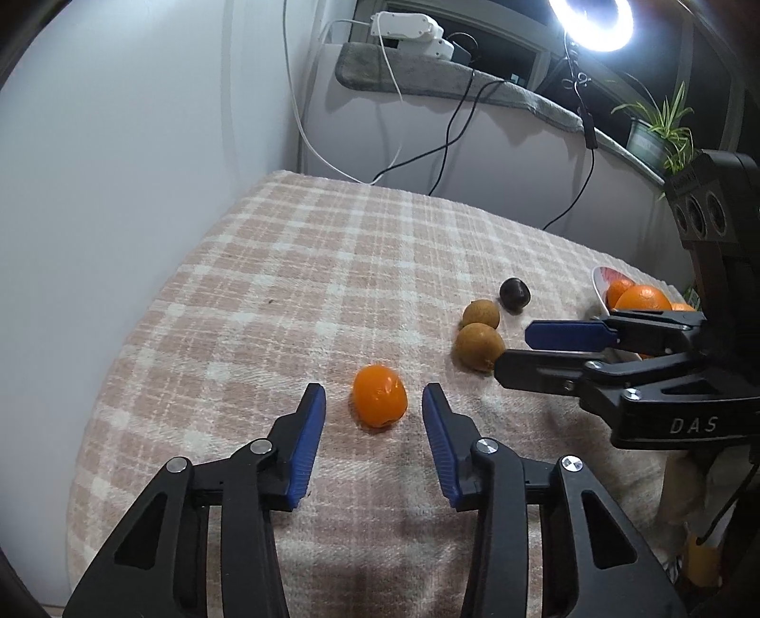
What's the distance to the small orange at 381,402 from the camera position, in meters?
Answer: Around 0.119 m
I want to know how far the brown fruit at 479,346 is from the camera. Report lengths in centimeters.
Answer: Around 15.2 cm
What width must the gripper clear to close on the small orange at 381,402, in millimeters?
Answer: Around 23 mm
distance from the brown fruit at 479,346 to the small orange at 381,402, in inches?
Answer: Around 2.6 in
